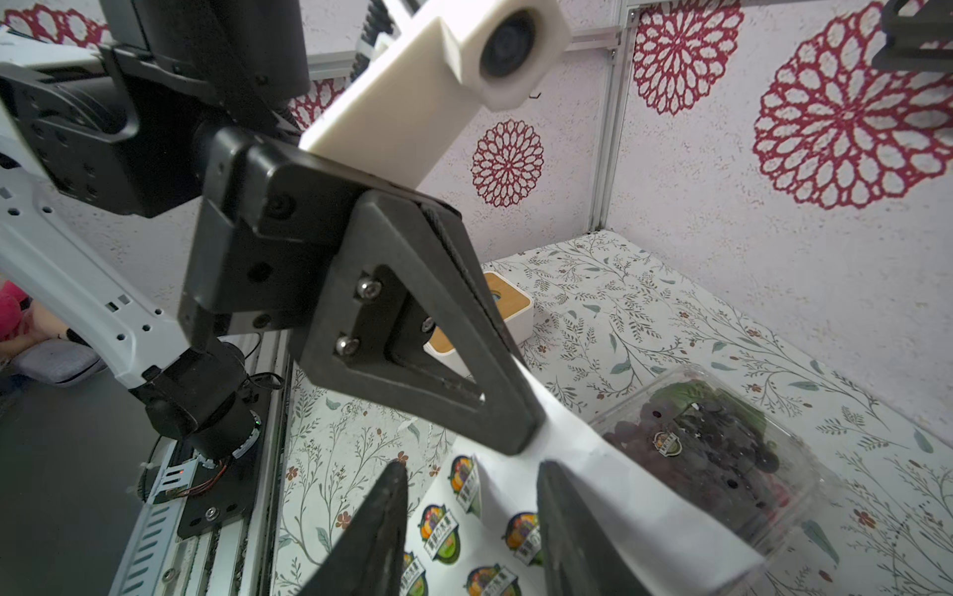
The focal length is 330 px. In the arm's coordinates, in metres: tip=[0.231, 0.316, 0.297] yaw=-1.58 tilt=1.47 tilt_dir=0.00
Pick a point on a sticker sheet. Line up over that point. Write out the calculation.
Sticker sheet: pixel (618, 480)
Where the gripper would land: (479, 514)
Error right in the picture ≈ 0.039 m
Error up in the picture ≈ -0.004 m
Picture right, in the arm's axes = (cos(yaw), sin(yaw)) = (cos(-1.58), sin(-1.58)) = (-0.009, -1.000)
Picture up, in the arm's axes = (-sin(yaw), cos(yaw)) = (1.000, -0.009)
Move = error right · picture right + error up · picture up = 0.039 · (-0.009, -1.000) + (-0.004) · (1.000, -0.009) = (-0.004, -0.039) m
New position = tip + move = (0.231, 0.316) + (-0.004, -0.039) = (0.227, 0.277) m
Length of the move = √((-0.004)² + (-0.039)²) = 0.039 m
Lined up before the move (within 0.02 m)? 0.039 ≥ 0.02, so no
